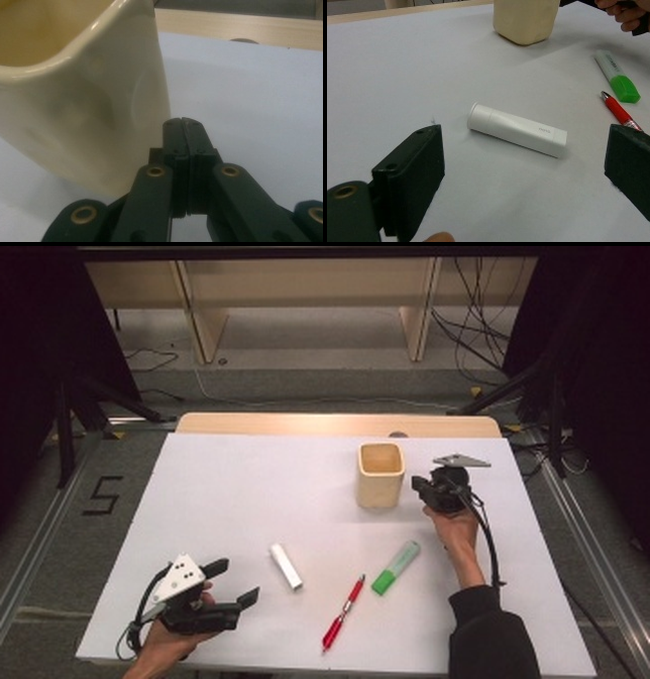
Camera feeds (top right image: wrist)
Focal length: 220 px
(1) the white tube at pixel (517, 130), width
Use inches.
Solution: Maybe 1 in.
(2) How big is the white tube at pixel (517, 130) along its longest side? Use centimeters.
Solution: I'd guess 9 cm.
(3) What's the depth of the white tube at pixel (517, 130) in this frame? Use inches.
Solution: Looks like 8 in.
